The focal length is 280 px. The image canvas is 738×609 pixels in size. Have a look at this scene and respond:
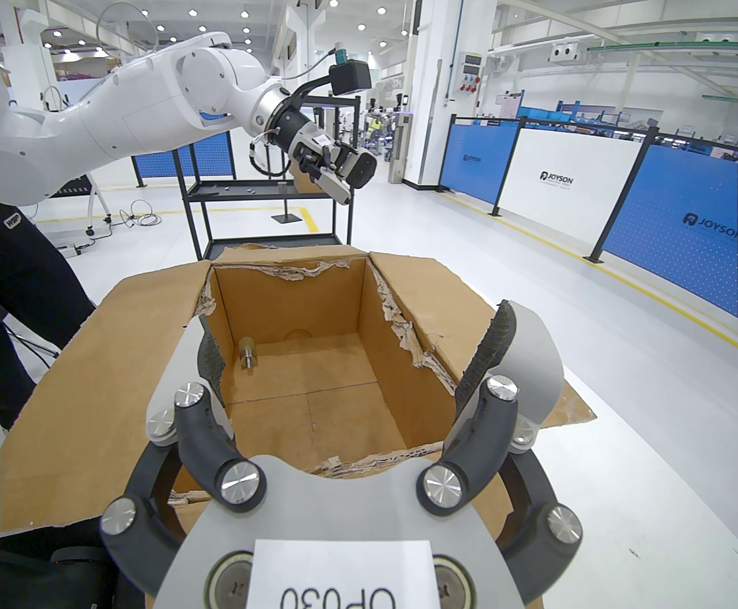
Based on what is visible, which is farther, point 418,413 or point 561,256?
point 561,256

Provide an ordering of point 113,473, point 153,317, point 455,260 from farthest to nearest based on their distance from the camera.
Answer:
1. point 455,260
2. point 153,317
3. point 113,473

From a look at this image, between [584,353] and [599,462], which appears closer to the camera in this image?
[599,462]

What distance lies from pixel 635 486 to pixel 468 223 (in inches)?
123.20

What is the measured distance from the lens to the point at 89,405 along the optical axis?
0.677 ft

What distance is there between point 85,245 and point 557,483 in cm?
272.4

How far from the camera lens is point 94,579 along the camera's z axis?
50.6 cm

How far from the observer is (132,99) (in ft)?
1.064

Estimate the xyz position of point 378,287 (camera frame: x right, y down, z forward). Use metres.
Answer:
(0.037, -0.018, 0.384)

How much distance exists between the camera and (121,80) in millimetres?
313

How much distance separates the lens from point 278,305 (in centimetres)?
43.8

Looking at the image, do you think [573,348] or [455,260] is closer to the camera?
[573,348]

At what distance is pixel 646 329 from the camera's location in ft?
5.225

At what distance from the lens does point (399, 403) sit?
353 mm

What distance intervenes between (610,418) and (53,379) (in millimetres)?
665

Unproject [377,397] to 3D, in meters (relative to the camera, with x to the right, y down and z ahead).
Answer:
(0.039, 0.138, 0.403)

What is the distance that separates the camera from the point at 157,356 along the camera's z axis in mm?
248

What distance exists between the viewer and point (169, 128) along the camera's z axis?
1.162ft

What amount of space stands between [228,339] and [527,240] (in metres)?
3.100

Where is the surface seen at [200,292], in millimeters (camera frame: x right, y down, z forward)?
(-178, -11, 335)

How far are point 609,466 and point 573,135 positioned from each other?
3351 mm

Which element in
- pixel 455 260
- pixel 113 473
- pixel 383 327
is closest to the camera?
pixel 113 473

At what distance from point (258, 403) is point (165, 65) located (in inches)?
17.61
